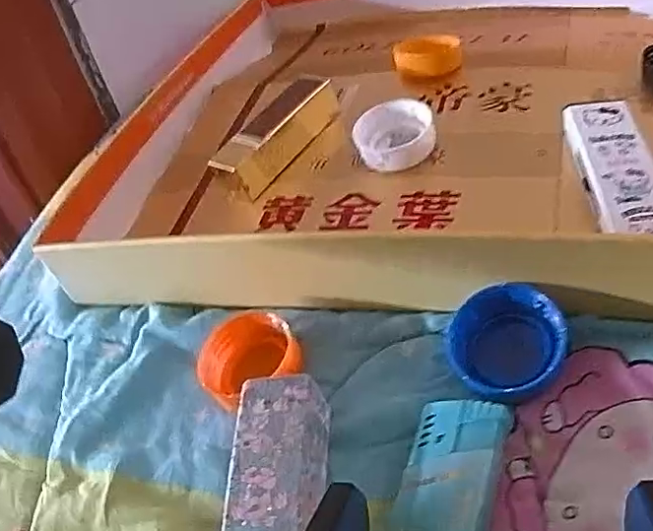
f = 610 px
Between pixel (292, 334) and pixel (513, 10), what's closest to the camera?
Pixel (292, 334).
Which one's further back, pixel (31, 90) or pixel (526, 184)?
Pixel (31, 90).
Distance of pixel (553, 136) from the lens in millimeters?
About 214 millimeters.
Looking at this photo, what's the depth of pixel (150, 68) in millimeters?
About 424 millimeters.
